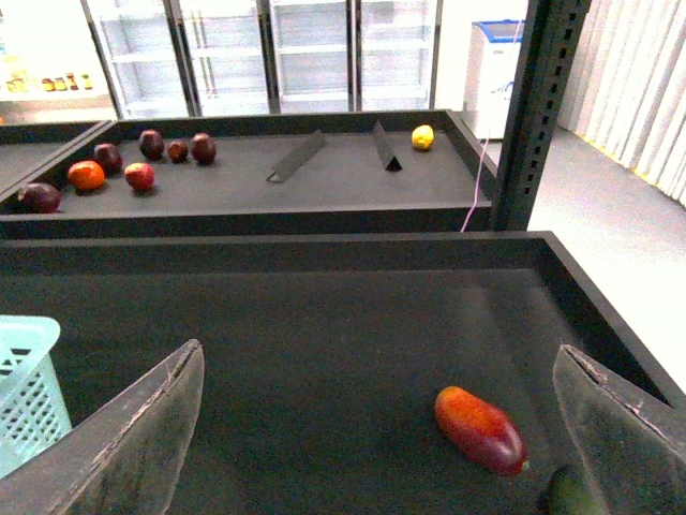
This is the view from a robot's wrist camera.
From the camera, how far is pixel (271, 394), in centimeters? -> 58.2 centimeters
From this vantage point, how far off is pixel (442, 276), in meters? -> 0.795 meters
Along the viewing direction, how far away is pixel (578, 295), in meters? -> 0.660 meters
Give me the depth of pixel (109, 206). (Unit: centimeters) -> 107.0 centimeters
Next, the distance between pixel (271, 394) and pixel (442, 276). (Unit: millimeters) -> 385 millimeters
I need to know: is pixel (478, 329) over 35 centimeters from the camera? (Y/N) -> Y
